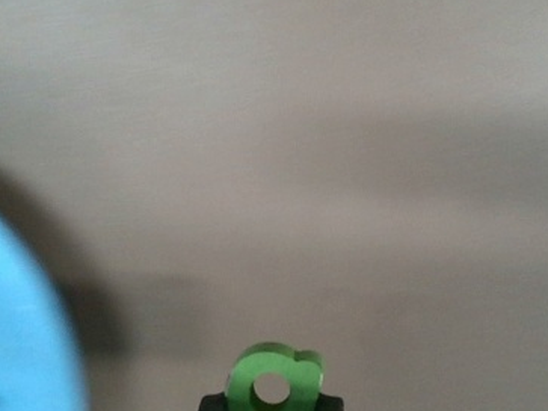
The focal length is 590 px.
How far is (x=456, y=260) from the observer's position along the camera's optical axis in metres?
0.224

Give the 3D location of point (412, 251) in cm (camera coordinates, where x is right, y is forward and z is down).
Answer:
(5.4, 22.5, 1.8)

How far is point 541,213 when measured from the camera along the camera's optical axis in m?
0.218

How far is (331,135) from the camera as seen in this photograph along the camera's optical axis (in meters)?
0.218

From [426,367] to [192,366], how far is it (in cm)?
9.6

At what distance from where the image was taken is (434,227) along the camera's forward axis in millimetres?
222

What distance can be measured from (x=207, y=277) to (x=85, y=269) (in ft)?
0.159

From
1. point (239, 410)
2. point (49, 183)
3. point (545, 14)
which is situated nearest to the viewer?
point (239, 410)

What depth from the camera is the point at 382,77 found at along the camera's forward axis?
0.697 ft

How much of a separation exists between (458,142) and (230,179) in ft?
0.283

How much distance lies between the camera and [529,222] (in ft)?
0.720

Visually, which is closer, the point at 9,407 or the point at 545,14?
the point at 545,14

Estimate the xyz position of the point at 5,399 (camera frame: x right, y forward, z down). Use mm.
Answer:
(-110, 242, 80)

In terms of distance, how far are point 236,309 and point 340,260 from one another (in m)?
0.046

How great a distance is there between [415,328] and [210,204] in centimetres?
9.5

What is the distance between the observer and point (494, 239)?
0.222 metres

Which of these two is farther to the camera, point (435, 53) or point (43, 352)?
point (43, 352)

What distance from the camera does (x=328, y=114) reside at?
21.6 centimetres

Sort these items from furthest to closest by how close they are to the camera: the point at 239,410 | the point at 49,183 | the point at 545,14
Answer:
the point at 49,183
the point at 545,14
the point at 239,410

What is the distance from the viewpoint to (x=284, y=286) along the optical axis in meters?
0.231

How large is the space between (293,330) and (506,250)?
0.090 meters

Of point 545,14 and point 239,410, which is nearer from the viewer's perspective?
point 239,410

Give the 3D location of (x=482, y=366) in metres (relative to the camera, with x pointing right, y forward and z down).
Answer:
(0.085, 0.232, 0.066)
